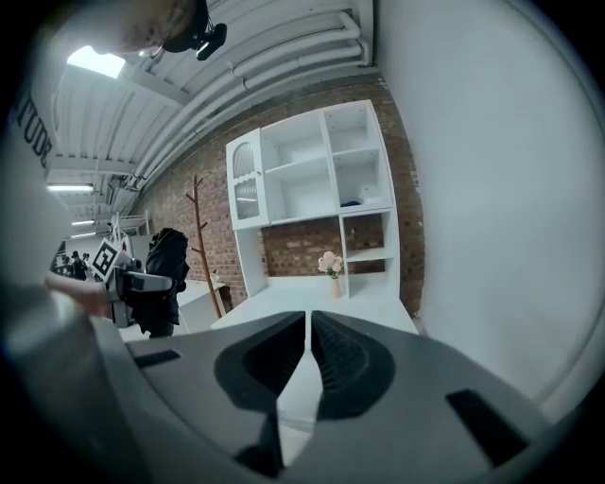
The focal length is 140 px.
closer one? pixel (311,247) / pixel (220,248)
Answer in a sentence.
Depth-wise, of pixel (311,247) and pixel (220,248), the nearer is pixel (311,247).
I want to know how far pixel (277,205) is from the camera. (in metres) Answer in a sentence.
Pixel (277,205) lies at roughly 0.94 meters from the camera.
Tell me the distance from the viewpoint to pixel (207,217). (in metres) Answer in a sentence.
Measured from the camera, pixel (207,217) is 1.40 meters away.
